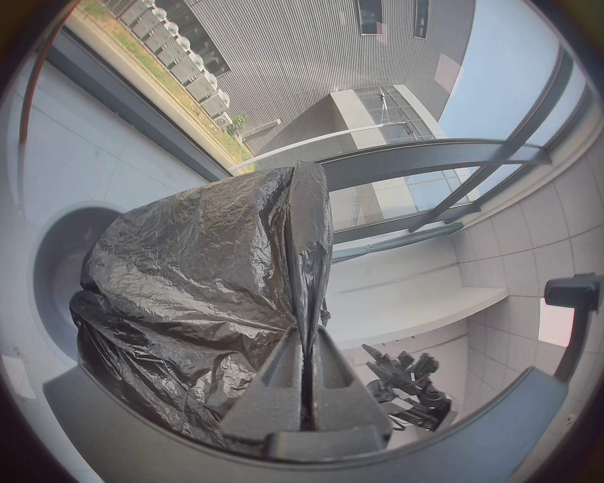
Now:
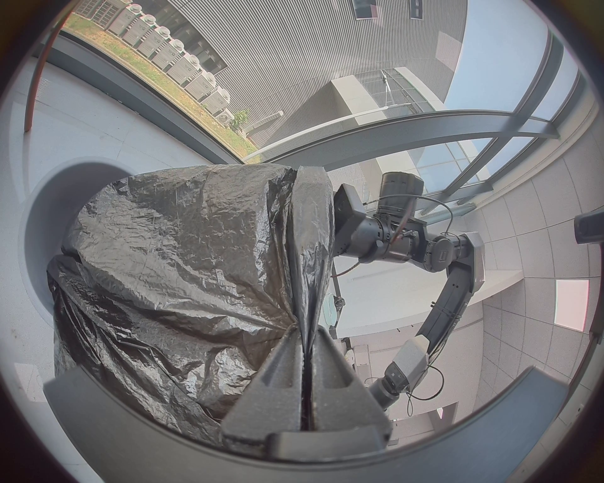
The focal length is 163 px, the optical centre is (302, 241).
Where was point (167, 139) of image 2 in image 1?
[163, 156]
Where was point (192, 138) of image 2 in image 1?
[188, 156]
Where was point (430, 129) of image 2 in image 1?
[421, 158]
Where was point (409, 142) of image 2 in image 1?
[399, 171]
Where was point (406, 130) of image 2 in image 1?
[398, 158]
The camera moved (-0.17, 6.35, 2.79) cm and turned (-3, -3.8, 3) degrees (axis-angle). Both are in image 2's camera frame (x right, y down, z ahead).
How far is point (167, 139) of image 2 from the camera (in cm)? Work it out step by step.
Same point in image 1: (163, 156)
Lens distortion: too large to triangulate
Estimated depth: about 42.1 cm
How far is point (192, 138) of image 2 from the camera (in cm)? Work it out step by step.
Same point in image 1: (188, 156)
Lens distortion: too large to triangulate
Estimated depth: about 49.2 cm
